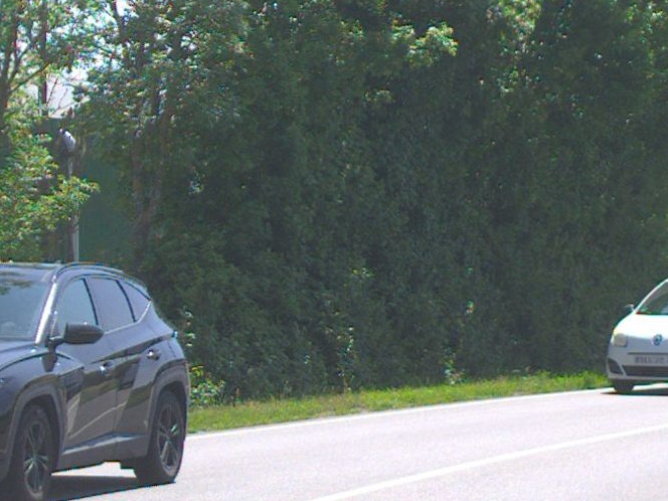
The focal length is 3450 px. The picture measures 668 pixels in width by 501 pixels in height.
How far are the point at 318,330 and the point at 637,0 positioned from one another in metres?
8.47

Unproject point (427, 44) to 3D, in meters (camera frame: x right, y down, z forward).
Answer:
(1.13, -2.49, 42.02)

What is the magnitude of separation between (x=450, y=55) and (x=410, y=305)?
323cm

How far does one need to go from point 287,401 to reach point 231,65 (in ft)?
18.4

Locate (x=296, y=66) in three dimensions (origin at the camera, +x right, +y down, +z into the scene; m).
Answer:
(-0.45, -2.18, 41.34)

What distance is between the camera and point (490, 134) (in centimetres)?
4529

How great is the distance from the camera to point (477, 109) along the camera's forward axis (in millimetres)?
45420

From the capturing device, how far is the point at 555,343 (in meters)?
46.5

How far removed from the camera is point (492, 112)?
149ft

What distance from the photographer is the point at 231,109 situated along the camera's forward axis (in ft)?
130

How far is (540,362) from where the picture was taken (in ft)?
150

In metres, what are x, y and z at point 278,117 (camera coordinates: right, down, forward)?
(-0.66, -1.57, 40.71)

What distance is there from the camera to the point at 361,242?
1670 inches

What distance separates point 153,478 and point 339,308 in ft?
53.6

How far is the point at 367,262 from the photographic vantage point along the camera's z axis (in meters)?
42.3

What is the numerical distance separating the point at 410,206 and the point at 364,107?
5.90 ft

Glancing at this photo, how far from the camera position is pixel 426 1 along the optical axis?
144 ft
